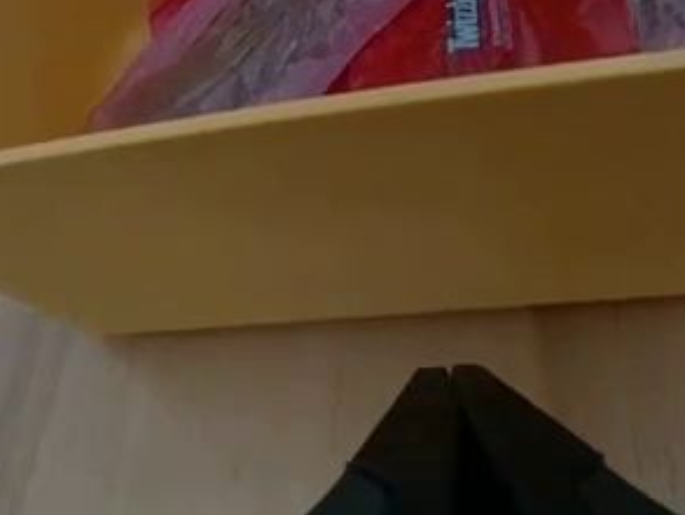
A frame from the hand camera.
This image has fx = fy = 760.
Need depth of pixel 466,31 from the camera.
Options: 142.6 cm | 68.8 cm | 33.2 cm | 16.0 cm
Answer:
16.0 cm
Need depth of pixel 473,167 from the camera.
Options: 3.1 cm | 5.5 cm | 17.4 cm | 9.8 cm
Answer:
9.8 cm
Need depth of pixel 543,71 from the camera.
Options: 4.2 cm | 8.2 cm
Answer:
8.2 cm
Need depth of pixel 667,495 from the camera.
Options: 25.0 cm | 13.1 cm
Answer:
13.1 cm
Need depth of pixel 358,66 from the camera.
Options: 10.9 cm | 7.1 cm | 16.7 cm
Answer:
16.7 cm
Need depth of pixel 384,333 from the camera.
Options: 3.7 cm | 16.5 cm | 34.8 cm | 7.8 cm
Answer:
16.5 cm
